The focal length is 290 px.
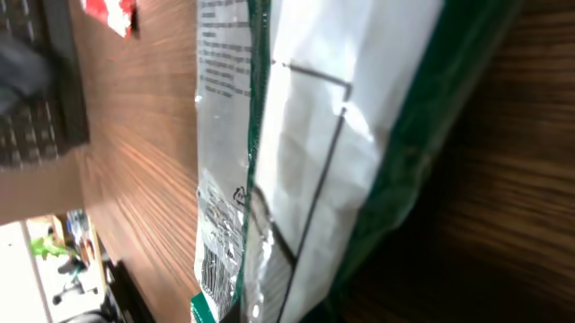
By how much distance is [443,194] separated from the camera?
6.9 cm

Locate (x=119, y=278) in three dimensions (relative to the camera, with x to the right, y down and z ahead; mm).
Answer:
(-239, 172, 419)

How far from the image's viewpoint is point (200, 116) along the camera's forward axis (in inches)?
6.01

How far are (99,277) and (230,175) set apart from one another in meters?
2.222

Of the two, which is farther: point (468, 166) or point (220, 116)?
point (220, 116)

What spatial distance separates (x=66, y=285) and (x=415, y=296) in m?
2.639

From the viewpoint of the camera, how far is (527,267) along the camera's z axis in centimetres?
5.9

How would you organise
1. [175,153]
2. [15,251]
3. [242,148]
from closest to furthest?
[242,148], [175,153], [15,251]

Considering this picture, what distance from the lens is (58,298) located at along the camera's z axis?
6.628 ft

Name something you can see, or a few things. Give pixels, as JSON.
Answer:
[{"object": "packet", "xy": [331, 135]}]

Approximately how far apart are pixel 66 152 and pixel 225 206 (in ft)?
1.490

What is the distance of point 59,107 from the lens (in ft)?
1.421

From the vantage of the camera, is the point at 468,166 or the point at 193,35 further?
the point at 193,35

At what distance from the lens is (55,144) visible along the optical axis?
449 mm

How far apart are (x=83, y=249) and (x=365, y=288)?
219.2 centimetres

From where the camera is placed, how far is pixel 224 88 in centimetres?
13.0

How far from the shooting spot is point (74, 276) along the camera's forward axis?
2.011 meters

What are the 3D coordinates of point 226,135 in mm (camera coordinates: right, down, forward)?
(-27, -11, 135)
